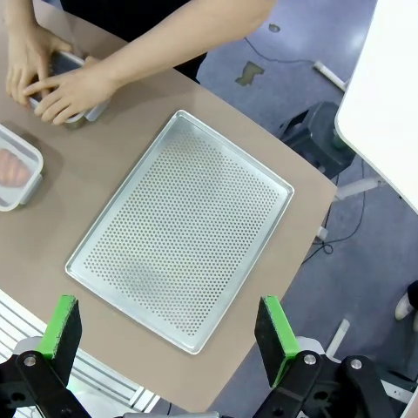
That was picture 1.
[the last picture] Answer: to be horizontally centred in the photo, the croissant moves right.
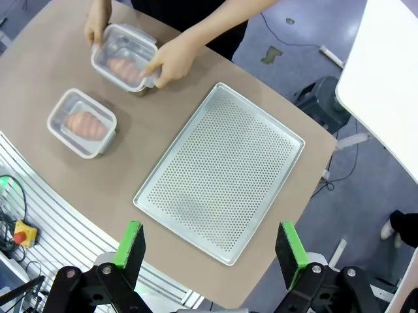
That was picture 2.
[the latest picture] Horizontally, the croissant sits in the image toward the left.
